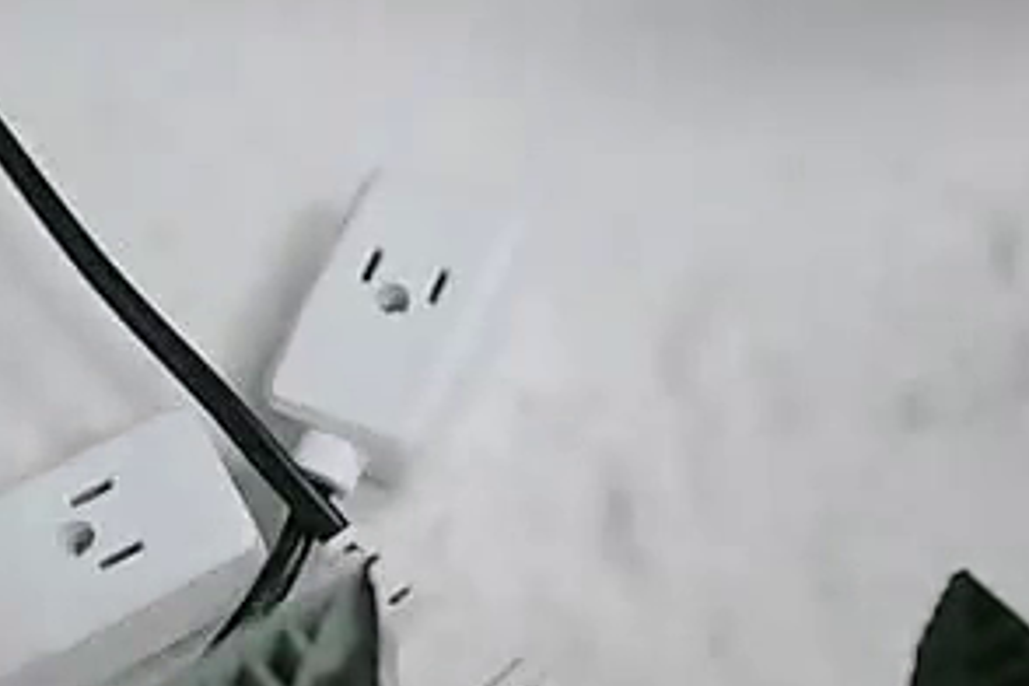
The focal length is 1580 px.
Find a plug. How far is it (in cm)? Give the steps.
Pixel: (124, 551)
Endpoints: (18, 486), (118, 675)
Size in the image = sqrt((118 - 18)**2 + (675 - 486)**2) = 214 px
Physical size ~ 3.1 cm
Distance from the camera = focal length * physical size / size in the image = 1580 * 3.1 / 214 = 22.9 cm
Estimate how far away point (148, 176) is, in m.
0.274
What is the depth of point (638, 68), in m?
0.282
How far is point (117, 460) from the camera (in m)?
0.228
